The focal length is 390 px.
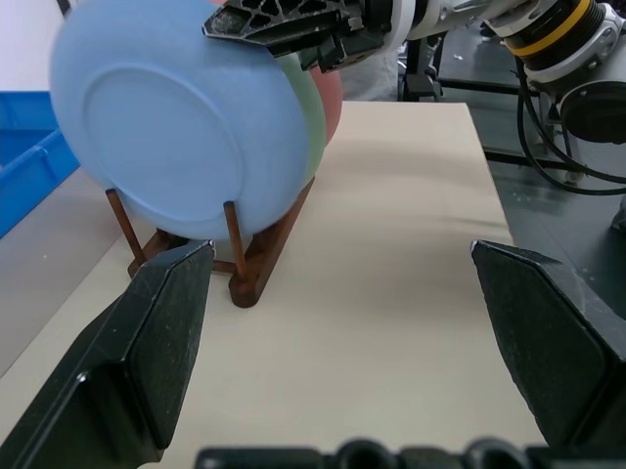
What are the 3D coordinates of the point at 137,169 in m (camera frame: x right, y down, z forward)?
(-0.124, -0.047, 0.272)

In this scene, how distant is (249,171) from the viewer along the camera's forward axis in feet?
0.818

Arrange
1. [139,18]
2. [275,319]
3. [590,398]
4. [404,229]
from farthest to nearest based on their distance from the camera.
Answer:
[404,229], [275,319], [139,18], [590,398]

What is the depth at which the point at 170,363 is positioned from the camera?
0.234 ft

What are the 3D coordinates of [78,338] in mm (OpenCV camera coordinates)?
(-38, 17, 62)

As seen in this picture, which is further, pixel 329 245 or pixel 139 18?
pixel 329 245

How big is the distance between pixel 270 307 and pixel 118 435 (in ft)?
0.826

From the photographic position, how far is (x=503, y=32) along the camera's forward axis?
0.910 feet

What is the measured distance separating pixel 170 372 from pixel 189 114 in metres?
0.192

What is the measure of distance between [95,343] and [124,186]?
0.842ft

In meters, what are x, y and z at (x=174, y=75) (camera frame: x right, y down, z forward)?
(-0.076, -0.088, 0.210)

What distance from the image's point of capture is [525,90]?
0.327m

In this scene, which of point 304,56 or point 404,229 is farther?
point 404,229

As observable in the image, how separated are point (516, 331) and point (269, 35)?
182 mm

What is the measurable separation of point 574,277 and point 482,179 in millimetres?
404

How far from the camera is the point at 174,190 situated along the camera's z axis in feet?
0.912

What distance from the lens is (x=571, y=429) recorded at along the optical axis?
0.066 m

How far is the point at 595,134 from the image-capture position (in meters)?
0.296

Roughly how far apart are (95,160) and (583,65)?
1.175ft

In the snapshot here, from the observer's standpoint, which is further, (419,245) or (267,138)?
(419,245)

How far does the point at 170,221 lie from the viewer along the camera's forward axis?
0.302m

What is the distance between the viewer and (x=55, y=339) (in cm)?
29.6

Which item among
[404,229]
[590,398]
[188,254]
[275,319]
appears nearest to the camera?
[590,398]
